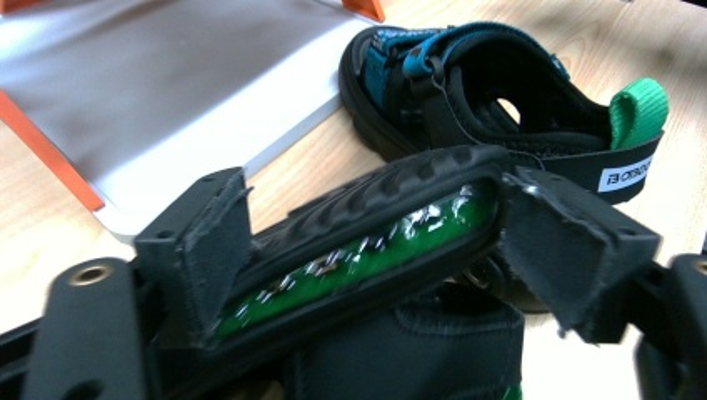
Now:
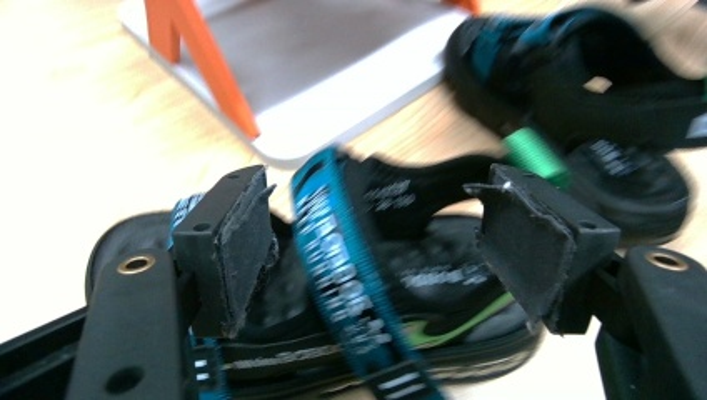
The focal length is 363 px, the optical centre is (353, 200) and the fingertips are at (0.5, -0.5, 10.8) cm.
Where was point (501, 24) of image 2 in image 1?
[388, 41]
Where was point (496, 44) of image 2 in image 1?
[385, 66]
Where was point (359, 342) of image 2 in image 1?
out of view
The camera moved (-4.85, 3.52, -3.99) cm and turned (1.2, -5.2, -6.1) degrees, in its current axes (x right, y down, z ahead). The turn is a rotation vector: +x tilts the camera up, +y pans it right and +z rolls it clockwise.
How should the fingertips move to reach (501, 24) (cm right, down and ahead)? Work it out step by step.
In image 1: (388, 41)
Lens distortion: small
Without the rotation = (388, 41) rotated by (-1.2, 5.2, 6.1) degrees = (438, 54)
Disparity in x = 438 - 501 = -63 px
Pixels from centre = 438 - 353 = 85 px
Depth = (focal length * move right - pixels from centre * move ahead) / disparity = (363 * (-4.85) - 85 * (-3.99)) / (-63) = (-1760.55 - (-339.15)) / (-63) = -1421.4 / (-63) = 22.6 cm
Right of the camera = (x - centre x) * depth / focal length = (501 - 353) * 22.6 / 363 = 9.2 cm
Down from the camera = (y - centre y) * depth / focal length = (24 - 200) * 22.6 / 363 = -11.0 cm
Offset = (right, down, depth) - fingertips = (9.2, -11.0, 22.6) - (0.5, -0.5, 10.8) = (8.7, -10.5, 11.8) cm
Would the fingertips close on that exact spot? no
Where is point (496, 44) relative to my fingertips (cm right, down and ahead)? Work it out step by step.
In image 1: (385, 66)
Lens distortion: small
Without the rotation = (385, 66) rotated by (-1.2, 5.2, 6.1) degrees = (432, 79)
Disparity in x = 432 - 496 = -64 px
Pixels from centre = 432 - 353 = 79 px
Depth = (focal length * move right - pixels from centre * move ahead) / disparity = (363 * (-4.85) - 79 * (-3.99)) / (-64) = (-1760.55 - (-315.21)) / (-64) = -1445.34 / (-64) = 22.6 cm
Right of the camera = (x - centre x) * depth / focal length = (496 - 353) * 22.6 / 363 = 8.9 cm
Down from the camera = (y - centre y) * depth / focal length = (44 - 200) * 22.6 / 363 = -9.7 cm
Offset = (right, down, depth) - fingertips = (8.9, -9.7, 22.6) - (0.5, -0.5, 10.8) = (8.4, -9.2, 11.8) cm
Would the fingertips close on that exact spot? no
